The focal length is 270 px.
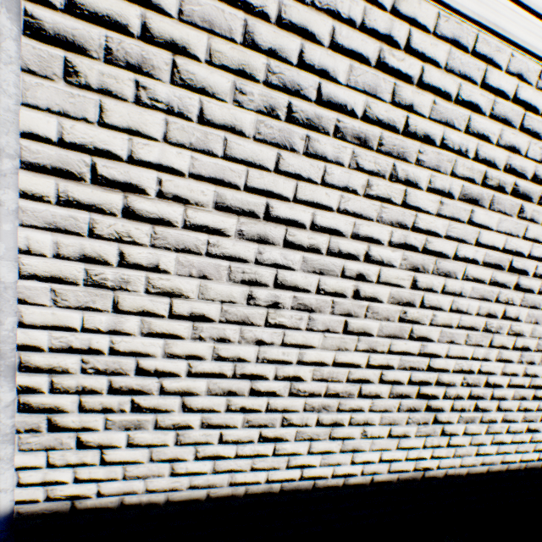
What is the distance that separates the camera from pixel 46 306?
49.0 inches

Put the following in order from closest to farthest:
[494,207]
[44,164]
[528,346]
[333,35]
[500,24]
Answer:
[44,164]
[333,35]
[500,24]
[494,207]
[528,346]

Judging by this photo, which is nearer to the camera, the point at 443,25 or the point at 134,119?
the point at 134,119

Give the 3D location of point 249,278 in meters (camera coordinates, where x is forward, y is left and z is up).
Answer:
(1.45, 0.12, -0.04)

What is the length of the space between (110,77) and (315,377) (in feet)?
6.04

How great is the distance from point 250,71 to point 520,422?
3463mm

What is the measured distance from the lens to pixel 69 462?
1.48 metres

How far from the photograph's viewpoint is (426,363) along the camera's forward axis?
1.95 meters

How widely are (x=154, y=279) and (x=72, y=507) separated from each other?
1.45 meters

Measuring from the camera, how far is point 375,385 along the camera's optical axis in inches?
74.1

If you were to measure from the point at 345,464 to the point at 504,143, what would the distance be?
94.0 inches

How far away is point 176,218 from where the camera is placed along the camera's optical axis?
1.28 metres

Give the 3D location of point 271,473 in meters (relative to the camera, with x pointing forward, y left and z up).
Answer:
(1.86, 0.00, -1.39)

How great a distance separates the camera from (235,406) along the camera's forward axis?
5.39 feet

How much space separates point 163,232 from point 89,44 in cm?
75

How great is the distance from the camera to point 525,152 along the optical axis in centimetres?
167

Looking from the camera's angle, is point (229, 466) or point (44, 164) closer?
point (44, 164)

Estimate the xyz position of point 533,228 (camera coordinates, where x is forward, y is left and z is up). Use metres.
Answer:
(1.85, -1.79, 0.29)

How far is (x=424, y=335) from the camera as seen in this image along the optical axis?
1.87 meters

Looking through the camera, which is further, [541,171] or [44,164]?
[541,171]

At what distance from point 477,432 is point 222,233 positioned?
2.72 meters

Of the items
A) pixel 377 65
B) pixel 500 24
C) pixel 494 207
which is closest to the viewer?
pixel 377 65

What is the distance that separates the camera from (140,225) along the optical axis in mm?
1250
